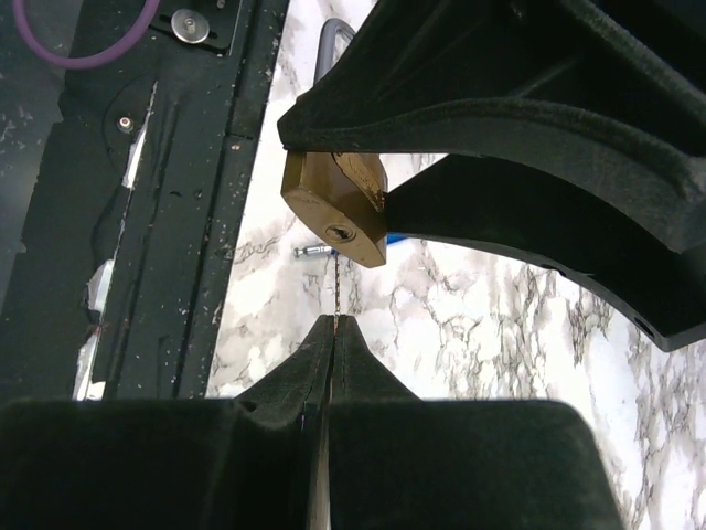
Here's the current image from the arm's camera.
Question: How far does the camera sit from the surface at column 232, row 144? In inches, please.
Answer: 14.7 inches

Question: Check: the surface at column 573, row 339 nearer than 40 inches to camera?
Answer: yep

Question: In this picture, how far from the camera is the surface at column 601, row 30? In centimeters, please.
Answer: 7.2 centimeters

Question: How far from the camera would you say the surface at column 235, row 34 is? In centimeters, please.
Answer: 38.0 centimeters

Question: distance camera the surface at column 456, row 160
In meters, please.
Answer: 0.171 meters

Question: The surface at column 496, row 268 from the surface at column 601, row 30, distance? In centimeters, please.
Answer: 39.4 centimeters

